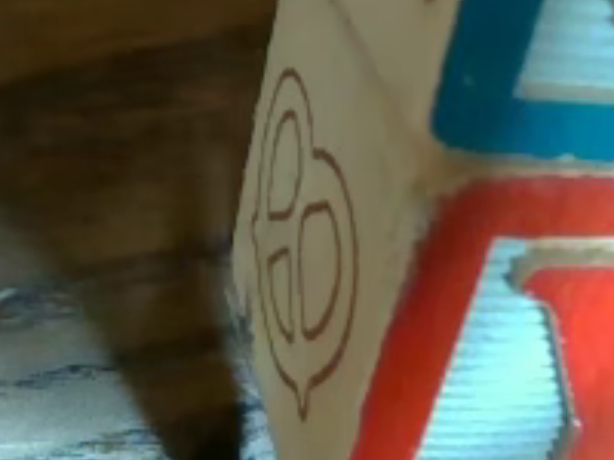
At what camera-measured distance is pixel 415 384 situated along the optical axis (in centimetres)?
5.2

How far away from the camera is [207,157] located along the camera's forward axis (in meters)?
0.077

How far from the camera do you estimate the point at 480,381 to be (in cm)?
5.3

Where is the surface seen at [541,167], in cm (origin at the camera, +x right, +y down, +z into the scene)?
(1.0, -0.3, 4.5)

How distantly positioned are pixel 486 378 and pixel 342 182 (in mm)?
13

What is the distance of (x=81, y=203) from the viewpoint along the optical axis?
77 mm

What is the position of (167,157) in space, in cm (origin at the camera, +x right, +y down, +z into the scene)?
(-1.1, -0.6, 7.6)

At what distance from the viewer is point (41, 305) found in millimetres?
82

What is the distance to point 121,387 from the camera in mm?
90

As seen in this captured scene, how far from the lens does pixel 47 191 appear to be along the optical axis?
76mm

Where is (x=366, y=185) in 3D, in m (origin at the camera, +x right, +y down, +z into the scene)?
(0.003, -0.002, 0.050)

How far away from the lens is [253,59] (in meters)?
0.072

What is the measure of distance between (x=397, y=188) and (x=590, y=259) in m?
0.010

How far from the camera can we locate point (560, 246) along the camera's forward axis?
4.8 centimetres
